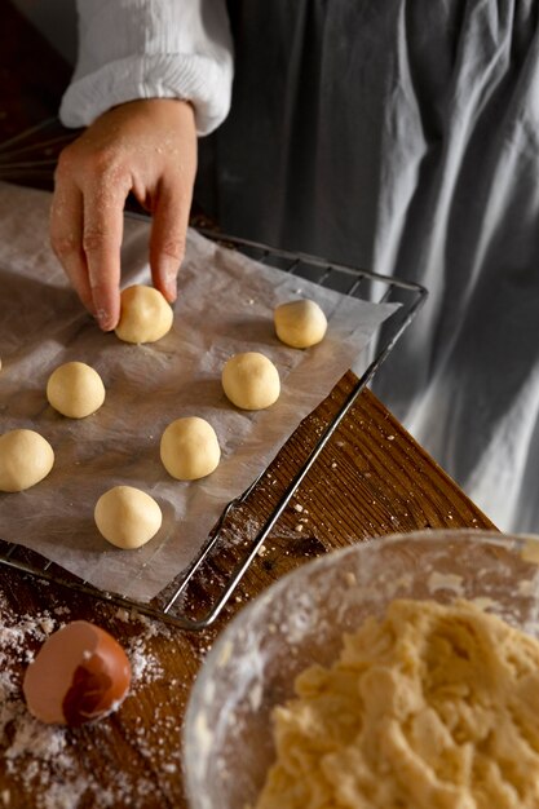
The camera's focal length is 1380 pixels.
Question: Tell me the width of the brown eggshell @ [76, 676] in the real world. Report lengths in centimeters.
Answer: That'd be about 4.6 cm.

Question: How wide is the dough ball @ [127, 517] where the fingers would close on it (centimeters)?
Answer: 3.1 cm or so.

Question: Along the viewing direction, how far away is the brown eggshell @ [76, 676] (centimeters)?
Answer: Approximately 56.8 cm.

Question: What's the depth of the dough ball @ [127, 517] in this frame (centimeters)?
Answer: 63.4 cm or so.

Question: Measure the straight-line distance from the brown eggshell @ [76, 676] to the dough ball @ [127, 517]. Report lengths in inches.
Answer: Best guess: 3.6 in.

